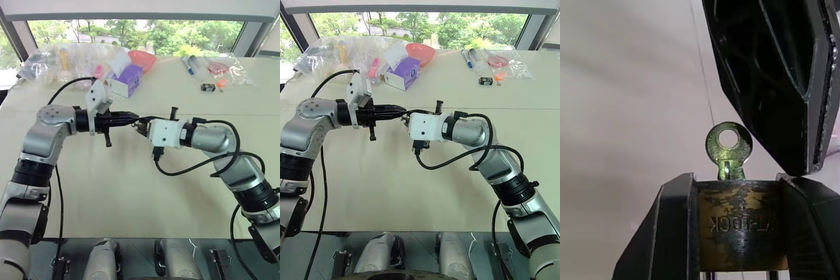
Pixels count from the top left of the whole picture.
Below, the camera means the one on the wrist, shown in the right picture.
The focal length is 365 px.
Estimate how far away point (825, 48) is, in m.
0.080
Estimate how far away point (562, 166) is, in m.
0.223
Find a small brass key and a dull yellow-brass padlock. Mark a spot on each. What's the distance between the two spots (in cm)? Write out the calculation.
Small brass key: at (729, 148), depth ≈ 10.5 cm
Dull yellow-brass padlock: at (738, 227), depth ≈ 9.5 cm
Offset in the image plane ≈ 2.1 cm
Depth offset = 10.5 - 9.5 = 1.0 cm
Distance = sqrt(offset in the image plane^2 + depth offset^2) = sqrt(2.1^2 + 1.0^2) = 2.3 cm
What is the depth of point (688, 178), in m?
0.098
